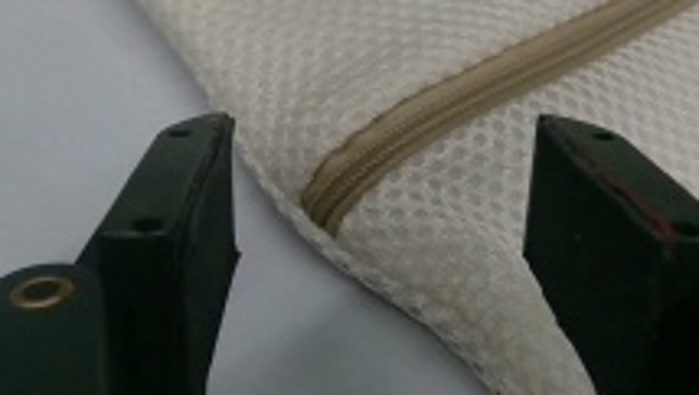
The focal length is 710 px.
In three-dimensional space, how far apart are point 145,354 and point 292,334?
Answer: About 6.8 cm.
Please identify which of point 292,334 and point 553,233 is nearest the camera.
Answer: Point 553,233.
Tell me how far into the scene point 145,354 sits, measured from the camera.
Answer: About 7.4 cm.
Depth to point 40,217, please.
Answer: About 14.5 cm.
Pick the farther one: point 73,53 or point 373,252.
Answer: Point 73,53.
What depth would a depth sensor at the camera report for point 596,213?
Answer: About 8.5 cm.
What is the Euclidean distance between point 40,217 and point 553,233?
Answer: About 10.4 cm.
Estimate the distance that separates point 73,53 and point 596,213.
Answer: About 12.8 cm.
